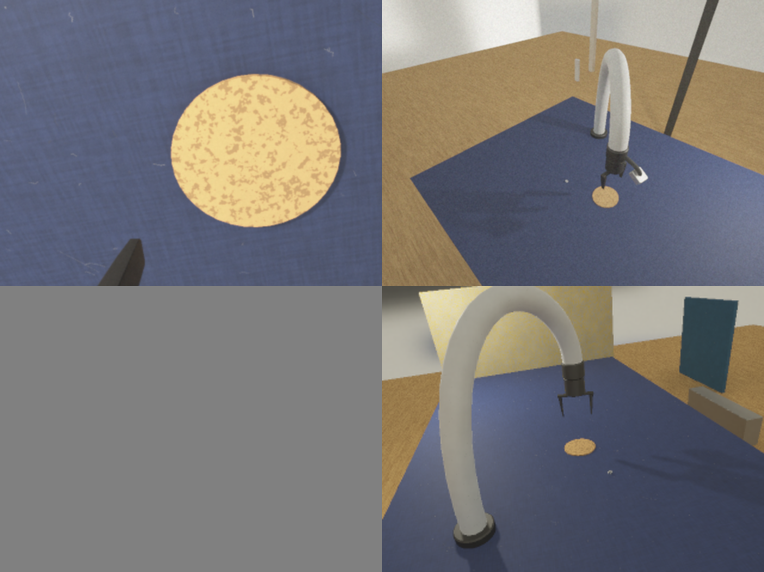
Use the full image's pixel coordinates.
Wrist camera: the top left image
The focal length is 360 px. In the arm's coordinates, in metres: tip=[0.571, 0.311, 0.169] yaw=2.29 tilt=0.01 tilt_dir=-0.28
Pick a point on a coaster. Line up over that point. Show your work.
Coaster: pixel (255, 150)
Going straight down, the gripper lands at: (259, 126)
Gap right in the image ~ -0.002 m
Gap up in the image ~ -0.014 m
Image right, in the arm's axes = (cos(yaw), sin(yaw)) = (cos(2.29), sin(2.29)) = (-0.659, 0.752)
Image up, in the arm's axes = (-sin(yaw), cos(yaw)) = (-0.752, -0.659)
Move = gap right * image right + gap up * image up = -0.002 * (-0.659, 0.752) + (-0.014) * (-0.752, -0.659) = (0.012, 0.008) m
Goal = tip + move = (0.571, 0.311) + (0.012, 0.008) = (0.583, 0.319) m
Distance to move = sqrt(0.012**2 + 0.008**2) = 0.014 m
Lined up before the move (within 0.02 m)? 0.014 < 0.02, so yes
